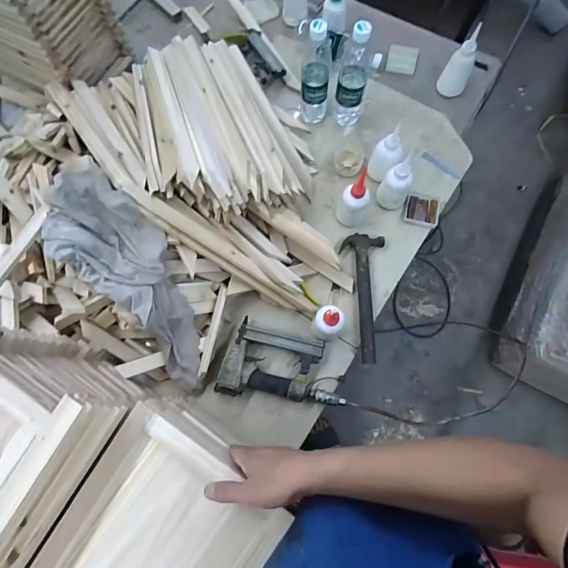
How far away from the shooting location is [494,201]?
1667 mm

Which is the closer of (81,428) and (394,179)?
(81,428)

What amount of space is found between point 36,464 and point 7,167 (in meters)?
0.58

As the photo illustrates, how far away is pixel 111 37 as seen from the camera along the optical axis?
0.84m

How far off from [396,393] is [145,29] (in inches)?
54.83

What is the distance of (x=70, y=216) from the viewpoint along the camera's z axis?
0.61m

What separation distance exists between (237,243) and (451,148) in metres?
0.56

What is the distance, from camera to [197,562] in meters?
0.45

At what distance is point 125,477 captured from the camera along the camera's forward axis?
18.76 inches

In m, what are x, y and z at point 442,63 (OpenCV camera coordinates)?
(0.401, -0.555, 0.893)

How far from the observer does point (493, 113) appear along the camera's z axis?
170.0 centimetres

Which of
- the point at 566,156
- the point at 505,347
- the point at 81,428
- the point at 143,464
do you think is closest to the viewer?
the point at 81,428

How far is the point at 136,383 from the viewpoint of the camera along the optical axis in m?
0.68

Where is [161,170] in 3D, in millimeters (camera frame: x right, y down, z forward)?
(-223, -206, 642)

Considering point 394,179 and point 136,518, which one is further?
point 394,179

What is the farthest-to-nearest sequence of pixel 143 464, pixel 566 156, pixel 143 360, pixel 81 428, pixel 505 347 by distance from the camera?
pixel 566 156 → pixel 505 347 → pixel 143 360 → pixel 143 464 → pixel 81 428

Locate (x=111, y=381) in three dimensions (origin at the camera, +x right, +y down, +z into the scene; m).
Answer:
(-0.309, 0.173, 0.633)

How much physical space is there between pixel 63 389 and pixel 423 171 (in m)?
0.80

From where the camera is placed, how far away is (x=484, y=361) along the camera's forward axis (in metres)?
1.30

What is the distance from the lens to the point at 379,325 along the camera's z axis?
1.38 m

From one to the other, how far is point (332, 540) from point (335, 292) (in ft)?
1.53

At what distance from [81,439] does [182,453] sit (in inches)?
5.04

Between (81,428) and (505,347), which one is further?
(505,347)
